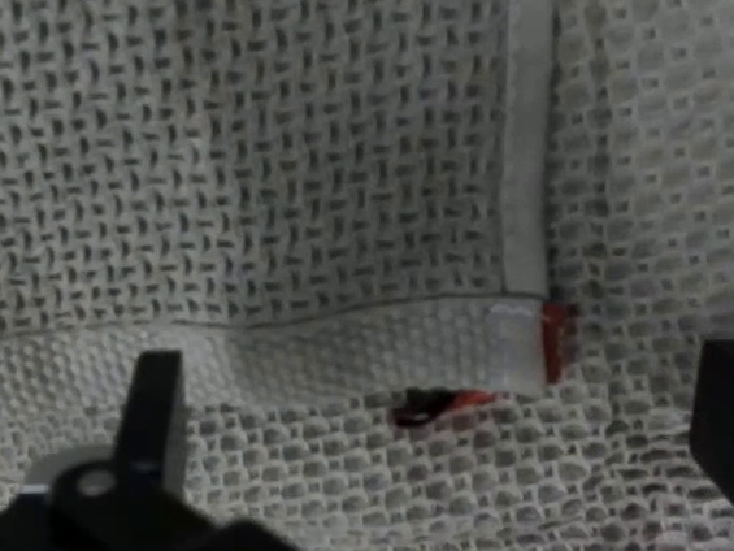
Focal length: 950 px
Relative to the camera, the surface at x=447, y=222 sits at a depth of 166 mm.
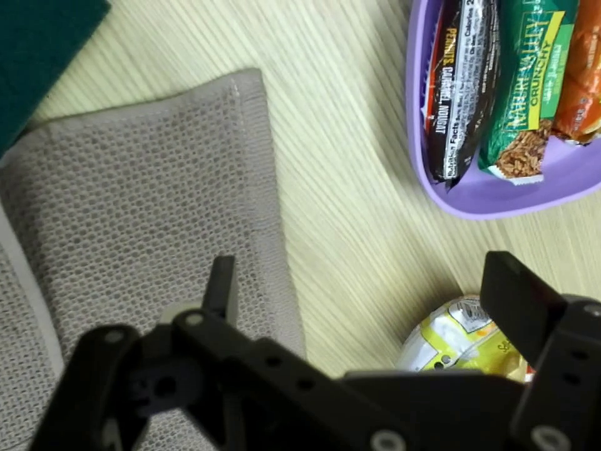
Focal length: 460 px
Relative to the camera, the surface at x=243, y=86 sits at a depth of 246 mm.
